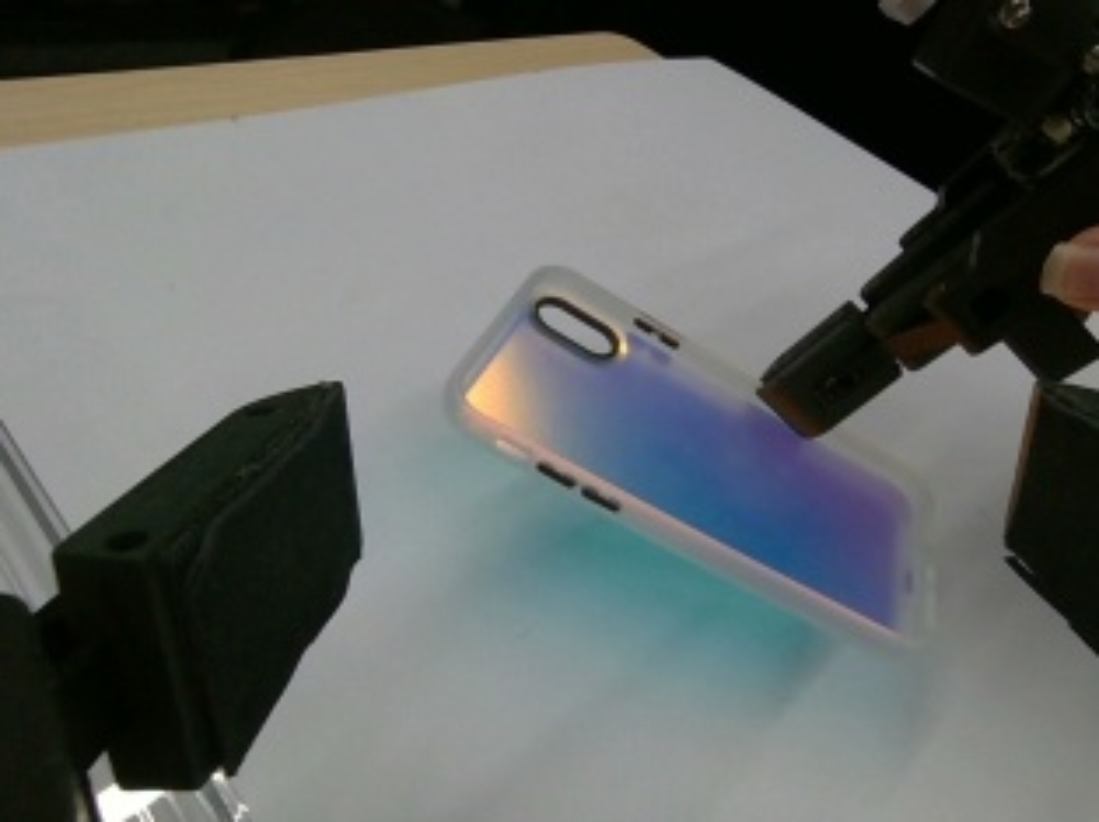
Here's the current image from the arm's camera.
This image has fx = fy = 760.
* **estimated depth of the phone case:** 22.4 cm
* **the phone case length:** 14.7 cm
